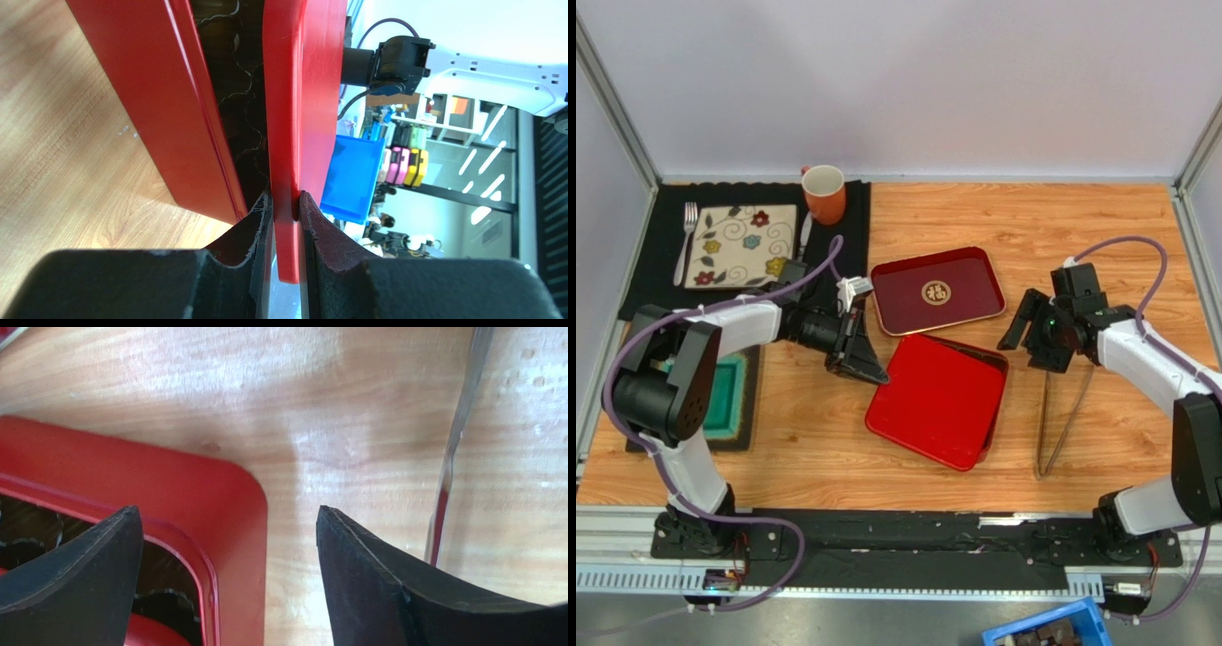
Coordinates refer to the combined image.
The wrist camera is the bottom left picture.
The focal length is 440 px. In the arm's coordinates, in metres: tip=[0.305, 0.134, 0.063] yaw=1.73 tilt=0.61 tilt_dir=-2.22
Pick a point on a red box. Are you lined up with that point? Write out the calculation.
Red box: pixel (207, 499)
Going straight down, the gripper lands at: (277, 461)
Error right in the picture ≈ -0.017 m
Error up in the picture ≈ -0.007 m
Picture right, in the arm's axes = (cos(yaw), sin(yaw)) = (cos(1.73), sin(1.73)) = (-0.159, 0.987)
Picture up, in the arm's axes = (-sin(yaw), cos(yaw)) = (-0.987, -0.159)
Move = error right · picture right + error up · picture up = -0.017 · (-0.159, 0.987) + (-0.007) · (-0.987, -0.159) = (0.010, -0.016) m
Goal = tip + move = (0.305, 0.134) + (0.010, -0.016) = (0.315, 0.118) m
Length of the move = √(0.010² + (-0.016)²) = 0.019 m
Lined up (within 0.02 m)? 0.019 < 0.02, so yes
